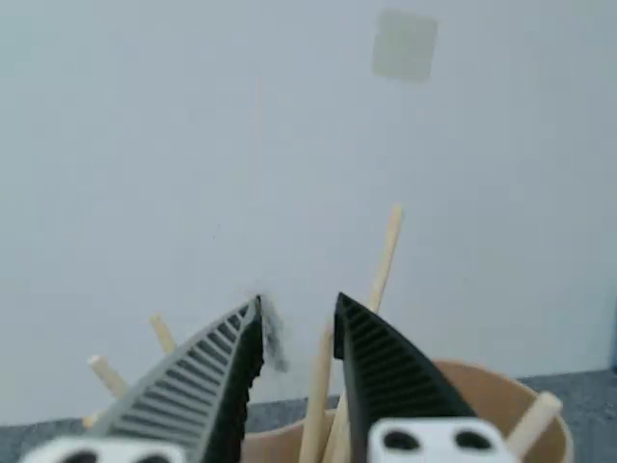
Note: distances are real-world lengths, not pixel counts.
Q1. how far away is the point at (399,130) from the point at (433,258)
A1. I'd say 14.4 cm.

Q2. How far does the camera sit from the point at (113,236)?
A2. It's roughly 37.8 cm from the lens.

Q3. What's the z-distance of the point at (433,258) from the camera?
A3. The camera is 46.6 cm from the point at (433,258).

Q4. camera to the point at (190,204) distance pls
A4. It's about 38.4 cm away.

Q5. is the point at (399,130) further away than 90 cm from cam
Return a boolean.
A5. False

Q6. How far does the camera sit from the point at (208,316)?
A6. That's 42.8 cm.

